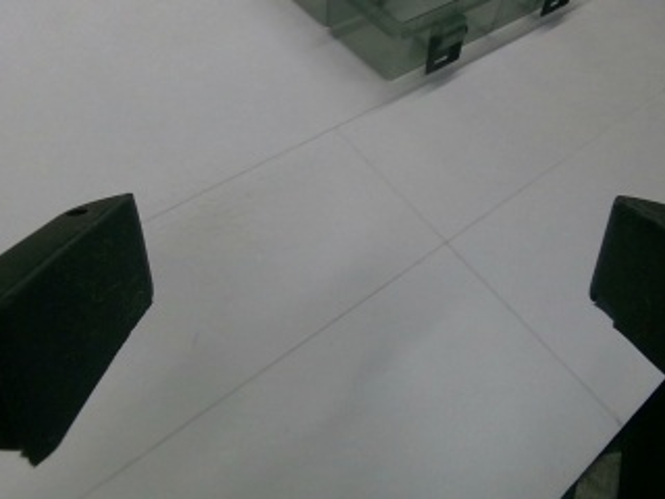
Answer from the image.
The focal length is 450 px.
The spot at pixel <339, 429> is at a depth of 6.8 inches.
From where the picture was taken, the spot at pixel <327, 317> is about 7.7 inches away.
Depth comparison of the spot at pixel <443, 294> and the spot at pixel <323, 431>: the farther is the spot at pixel <443, 294>.
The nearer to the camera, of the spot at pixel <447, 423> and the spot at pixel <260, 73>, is the spot at pixel <447, 423>.
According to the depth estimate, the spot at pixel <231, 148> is 9.5 inches from the camera.
